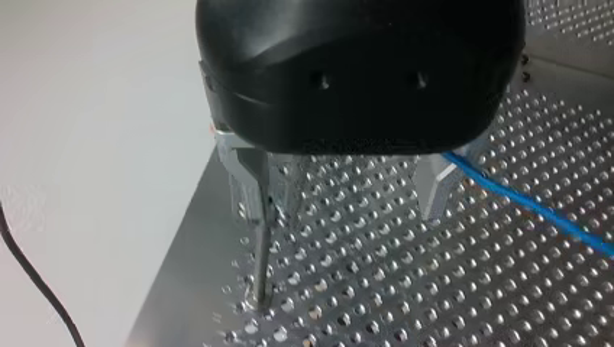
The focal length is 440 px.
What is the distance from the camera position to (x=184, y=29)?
1.607ft

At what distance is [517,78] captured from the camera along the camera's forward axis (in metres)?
0.482

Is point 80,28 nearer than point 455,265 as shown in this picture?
No

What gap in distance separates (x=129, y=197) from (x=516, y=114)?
1.225 ft

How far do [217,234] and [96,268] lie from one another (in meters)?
0.086

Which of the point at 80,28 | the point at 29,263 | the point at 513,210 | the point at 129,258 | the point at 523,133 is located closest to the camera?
the point at 29,263

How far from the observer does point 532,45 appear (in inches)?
20.57

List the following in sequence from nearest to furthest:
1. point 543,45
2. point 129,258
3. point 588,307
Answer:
point 129,258 < point 588,307 < point 543,45

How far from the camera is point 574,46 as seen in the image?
0.533 meters

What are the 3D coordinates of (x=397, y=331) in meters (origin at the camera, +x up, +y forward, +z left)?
(-0.100, 0.306, -0.059)

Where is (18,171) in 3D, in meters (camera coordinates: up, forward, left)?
(0.013, 0.348, 0.232)

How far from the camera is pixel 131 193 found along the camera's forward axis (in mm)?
349

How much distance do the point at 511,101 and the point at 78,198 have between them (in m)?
0.416

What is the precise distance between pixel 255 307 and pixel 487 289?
173 millimetres

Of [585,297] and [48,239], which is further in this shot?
[585,297]

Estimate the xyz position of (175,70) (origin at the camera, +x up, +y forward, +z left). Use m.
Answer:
(0.118, 0.446, 0.137)

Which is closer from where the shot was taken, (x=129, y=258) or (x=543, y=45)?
(x=129, y=258)

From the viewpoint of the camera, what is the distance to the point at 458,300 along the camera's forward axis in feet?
1.074

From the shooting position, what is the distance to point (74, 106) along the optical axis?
397 millimetres

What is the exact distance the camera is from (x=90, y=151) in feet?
1.211

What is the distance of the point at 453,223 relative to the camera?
0.362 metres

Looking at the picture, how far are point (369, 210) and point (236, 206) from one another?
0.107 meters
